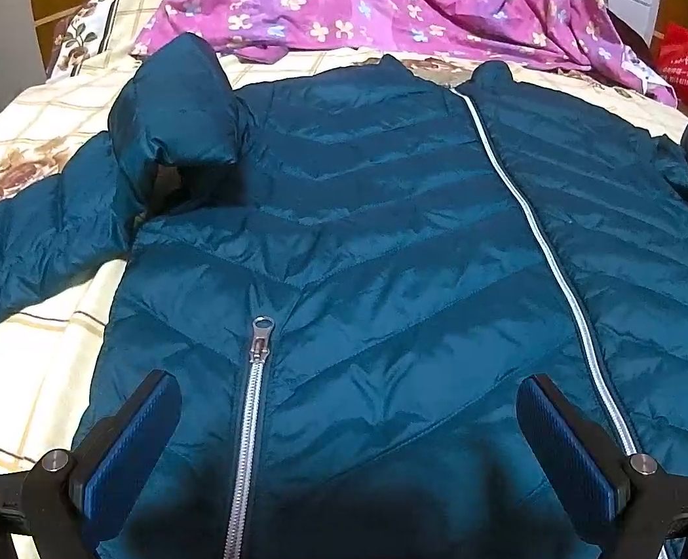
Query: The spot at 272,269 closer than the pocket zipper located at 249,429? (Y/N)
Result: N
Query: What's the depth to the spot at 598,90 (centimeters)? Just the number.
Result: 61
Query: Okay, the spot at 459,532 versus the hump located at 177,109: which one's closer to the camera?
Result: spot at 459,532
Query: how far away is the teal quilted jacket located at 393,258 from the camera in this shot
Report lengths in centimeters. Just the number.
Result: 23
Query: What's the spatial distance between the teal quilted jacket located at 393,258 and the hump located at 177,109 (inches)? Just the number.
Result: 7
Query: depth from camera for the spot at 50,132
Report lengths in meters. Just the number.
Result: 0.43
